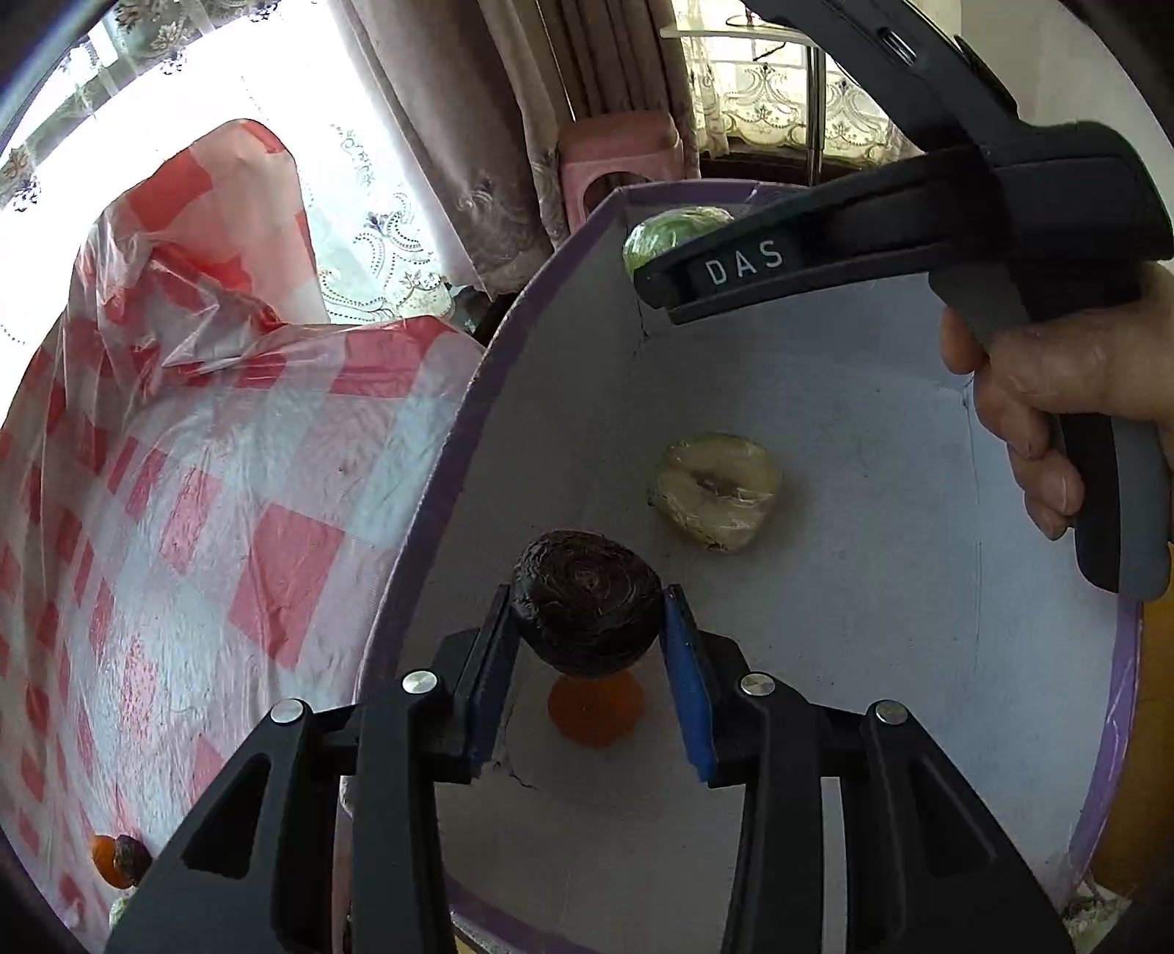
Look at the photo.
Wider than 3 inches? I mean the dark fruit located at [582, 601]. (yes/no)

no

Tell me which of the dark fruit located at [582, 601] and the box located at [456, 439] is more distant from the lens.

the box

